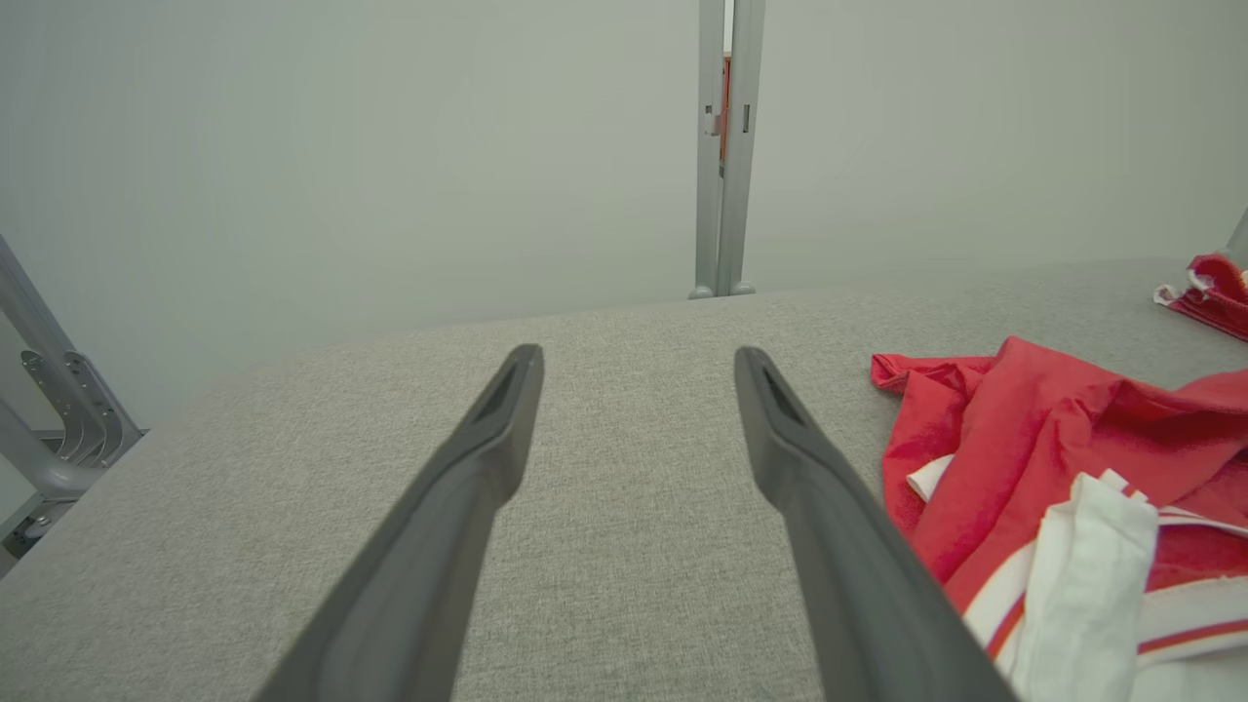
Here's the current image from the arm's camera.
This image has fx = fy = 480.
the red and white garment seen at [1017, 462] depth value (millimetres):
207
